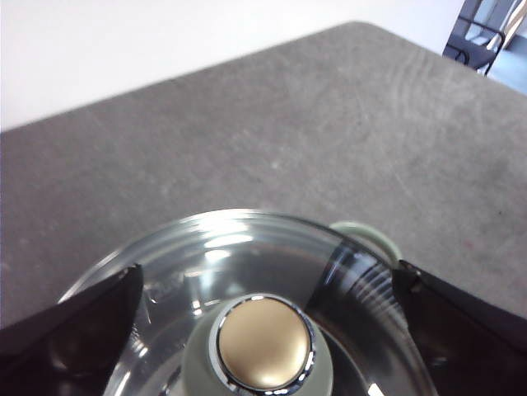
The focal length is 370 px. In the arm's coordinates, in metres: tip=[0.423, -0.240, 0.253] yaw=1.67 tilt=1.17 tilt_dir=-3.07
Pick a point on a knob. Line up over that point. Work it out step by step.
Knob: pixel (265, 345)
Going straight down, the gripper lands at: (262, 335)
Gap right in the picture ≈ 0.002 m
Gap up in the picture ≈ -0.004 m
Picture right, in the arm's axes = (cos(yaw), sin(yaw)) = (cos(1.67), sin(1.67)) = (-0.099, 0.995)
Picture up, in the arm's axes = (-sin(yaw), cos(yaw)) = (-0.995, -0.099)
Move = gap right × picture right + gap up × picture up = 0.002 × (-0.099, 0.995) + (-0.004) × (-0.995, -0.099) = (0.004, 0.002) m
Goal = tip + move = (0.423, -0.240) + (0.004, 0.002) = (0.427, -0.238) m
Length of the move = √(0.004² + 0.002²) = 0.004 m
Lined up before moving (within 0.02 m)? 0.004 < 0.02, so yes
